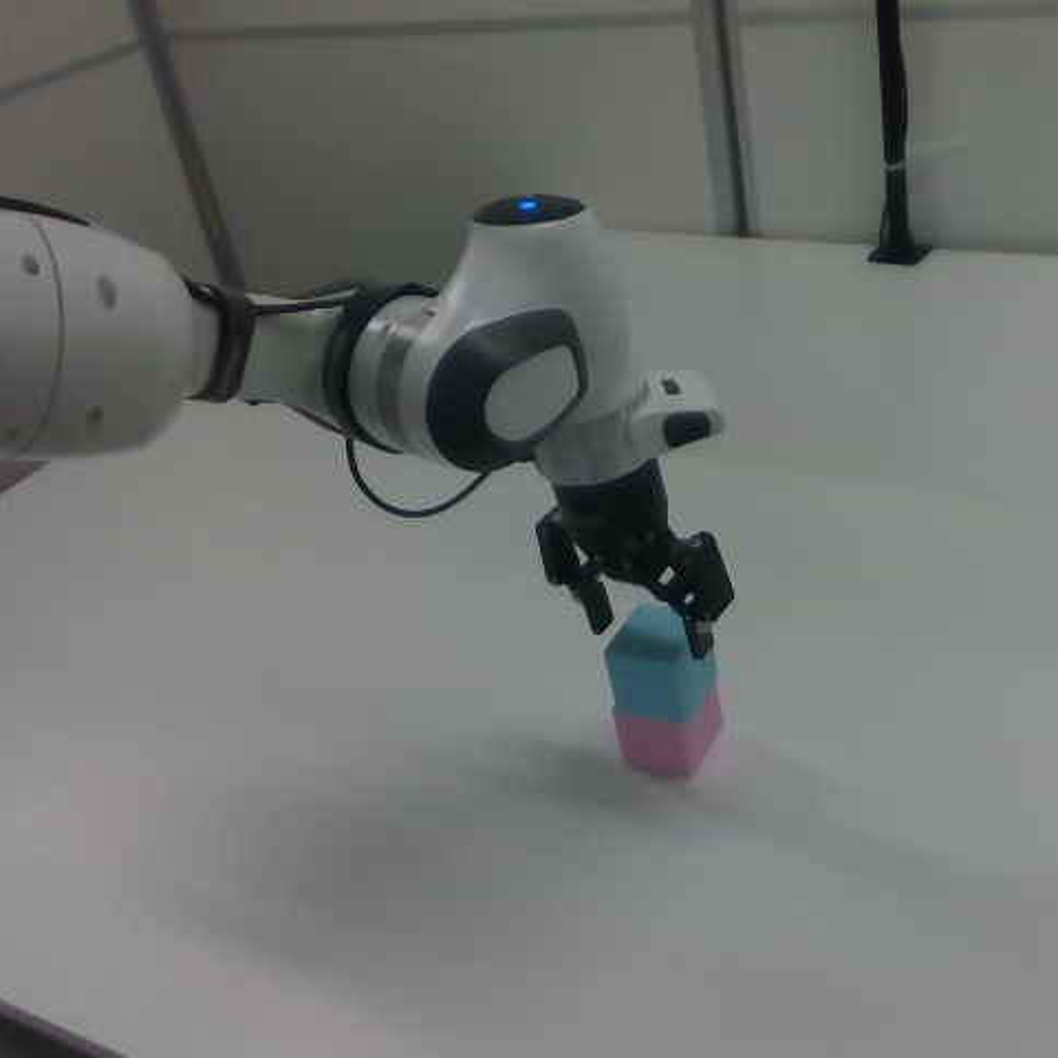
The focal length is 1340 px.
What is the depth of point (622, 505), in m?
0.89
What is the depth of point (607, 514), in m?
0.89
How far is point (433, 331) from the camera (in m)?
0.76
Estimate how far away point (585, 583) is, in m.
0.97
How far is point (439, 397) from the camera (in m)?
0.75
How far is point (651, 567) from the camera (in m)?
0.93
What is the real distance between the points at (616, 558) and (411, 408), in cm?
23.4
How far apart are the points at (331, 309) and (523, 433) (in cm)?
14.6
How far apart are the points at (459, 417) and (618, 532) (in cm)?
18.0
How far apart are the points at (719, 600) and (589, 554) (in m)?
0.10
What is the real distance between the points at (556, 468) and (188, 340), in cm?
29.5
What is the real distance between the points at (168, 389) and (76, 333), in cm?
5.2
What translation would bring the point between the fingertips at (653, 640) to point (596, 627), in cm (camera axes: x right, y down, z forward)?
-4.4, -0.9, 1.1
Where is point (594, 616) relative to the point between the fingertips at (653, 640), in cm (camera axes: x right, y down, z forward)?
-4.5, -1.8, 0.6
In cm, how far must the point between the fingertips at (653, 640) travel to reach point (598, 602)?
5.1
